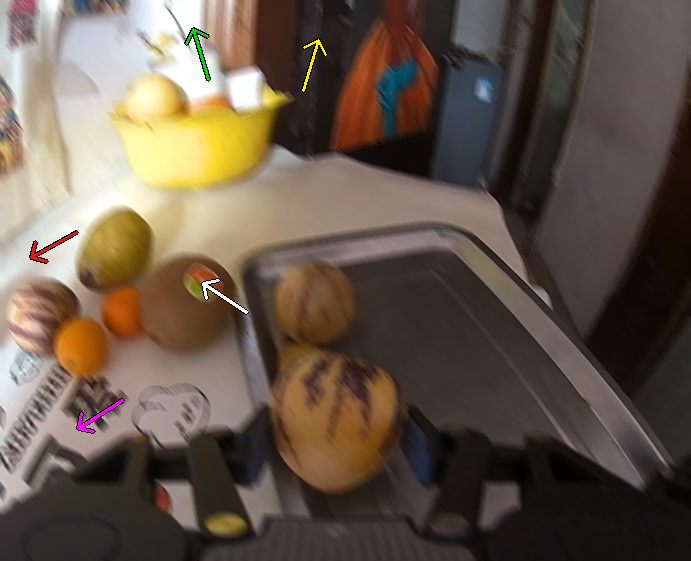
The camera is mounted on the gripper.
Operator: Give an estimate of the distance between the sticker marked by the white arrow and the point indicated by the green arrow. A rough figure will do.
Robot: They're about 43 centimeters apart.
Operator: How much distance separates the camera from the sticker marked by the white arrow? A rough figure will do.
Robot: That's 20 centimeters.
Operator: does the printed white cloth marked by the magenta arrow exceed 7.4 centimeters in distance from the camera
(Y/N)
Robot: Y.
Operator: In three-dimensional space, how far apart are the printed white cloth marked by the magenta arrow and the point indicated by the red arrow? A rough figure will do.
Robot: It's about 23 centimeters.
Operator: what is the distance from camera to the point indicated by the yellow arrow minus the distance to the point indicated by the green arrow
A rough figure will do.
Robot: Close to 23 centimeters.
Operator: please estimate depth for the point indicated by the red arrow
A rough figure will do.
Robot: Maybe 27 centimeters.
